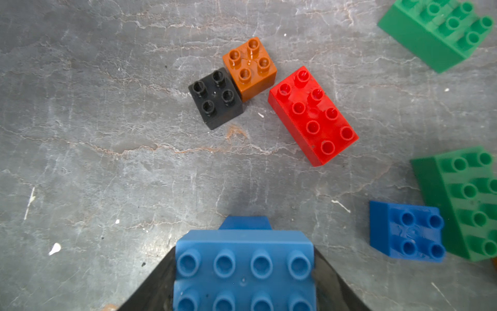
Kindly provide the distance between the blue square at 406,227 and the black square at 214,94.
152 millimeters
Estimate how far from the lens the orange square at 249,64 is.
132 millimeters
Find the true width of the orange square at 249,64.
30 millimeters
